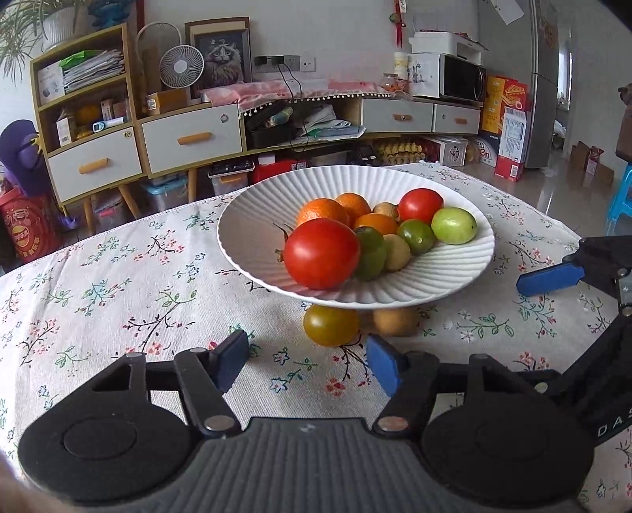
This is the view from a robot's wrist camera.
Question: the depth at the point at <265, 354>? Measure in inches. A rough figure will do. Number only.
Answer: 6

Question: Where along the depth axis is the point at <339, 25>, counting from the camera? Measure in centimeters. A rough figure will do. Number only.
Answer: 111

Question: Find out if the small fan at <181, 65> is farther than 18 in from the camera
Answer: Yes

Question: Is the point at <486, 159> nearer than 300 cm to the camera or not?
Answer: Yes

